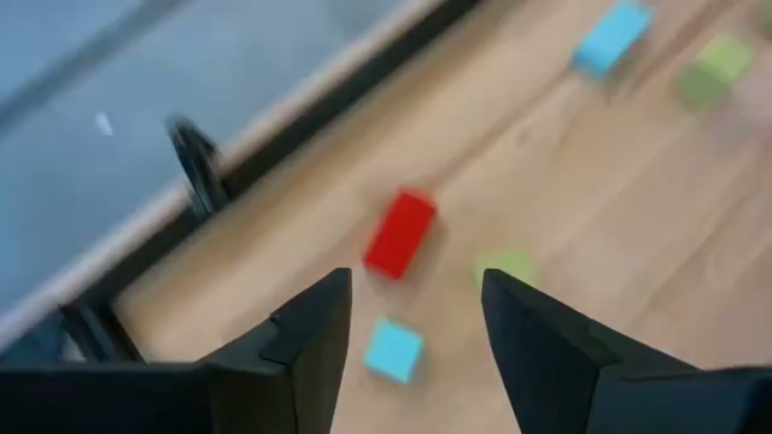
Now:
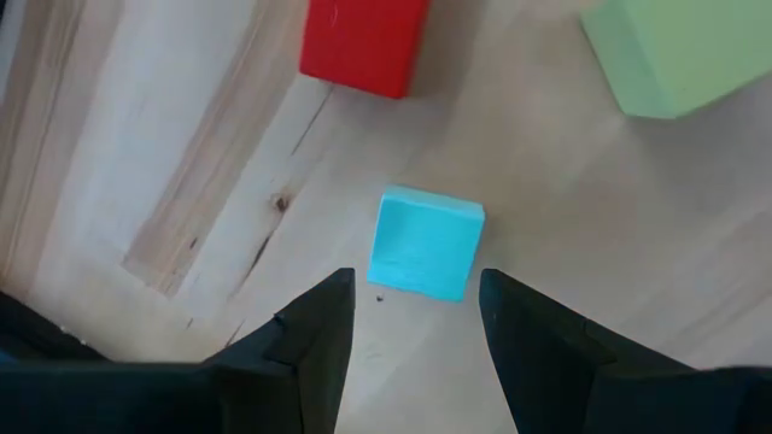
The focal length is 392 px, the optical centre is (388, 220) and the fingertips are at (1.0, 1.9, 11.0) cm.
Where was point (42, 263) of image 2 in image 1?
[168, 331]
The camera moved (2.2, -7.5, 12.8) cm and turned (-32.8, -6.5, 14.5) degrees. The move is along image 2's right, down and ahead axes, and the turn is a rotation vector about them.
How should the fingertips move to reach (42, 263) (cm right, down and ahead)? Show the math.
Match in image 1: (168, 331)
Lens distortion: small
With the camera's turn undone = (168, 331) rotated by (32.8, 6.5, -14.5) degrees = (233, 146)
Shift in x = 233 - 42 = 191 px
Pixels from centre = 233 - 388 = -155 px
Depth = (focal length * move right - pixels from centre * move ahead) / shift = (392 * 2.2 - (-155) * 12.8) / 191 = (862.4 - (-1984)) / 191 = 2846.4 / 191 = 14.9 cm
Right of the camera: about -13.3 cm
Down from the camera: about 1.6 cm
From the fingertips = (right, down, depth) - fingertips = (-13.3, 1.6, 14.9) - (1.0, 1.9, 11.0) = (-14.3, -0.3, 3.9) cm
Is that point where the fingertips would close? no
